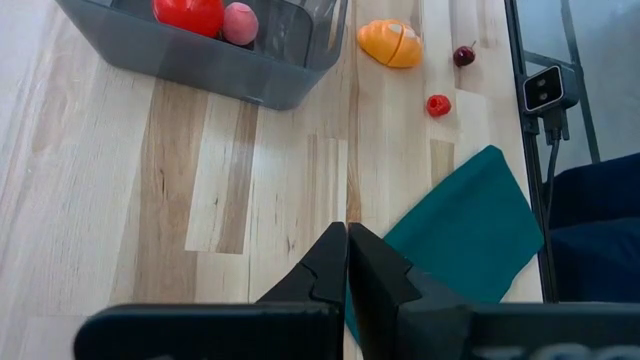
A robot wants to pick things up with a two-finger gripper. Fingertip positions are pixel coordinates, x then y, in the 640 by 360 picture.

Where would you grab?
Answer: [[360, 21], [412, 75]]

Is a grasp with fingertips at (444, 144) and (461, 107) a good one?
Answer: No

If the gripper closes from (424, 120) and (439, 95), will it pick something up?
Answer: Yes

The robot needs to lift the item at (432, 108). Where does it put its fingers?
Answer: [[415, 120], [452, 99]]

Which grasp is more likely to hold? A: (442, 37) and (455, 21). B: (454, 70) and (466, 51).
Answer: B

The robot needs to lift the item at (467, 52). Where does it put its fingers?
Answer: [[455, 40], [462, 79]]

